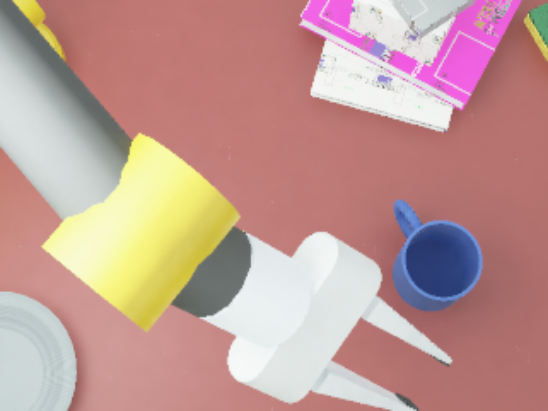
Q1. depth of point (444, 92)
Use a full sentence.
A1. Point (444, 92) is at a depth of 110.2 cm.

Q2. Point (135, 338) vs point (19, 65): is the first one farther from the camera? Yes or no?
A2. yes

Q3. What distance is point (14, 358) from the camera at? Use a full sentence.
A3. The distance from the camera to point (14, 358) is 108.7 cm.

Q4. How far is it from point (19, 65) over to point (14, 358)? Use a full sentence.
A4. The 3D distance between point (19, 65) and point (14, 358) comes to 45.4 cm.

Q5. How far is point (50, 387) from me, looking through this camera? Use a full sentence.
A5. In camera coordinates, point (50, 387) has a depth of 107.7 cm.

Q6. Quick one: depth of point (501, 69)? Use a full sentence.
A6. Looking through the camera, point (501, 69) is about 114.6 cm away.

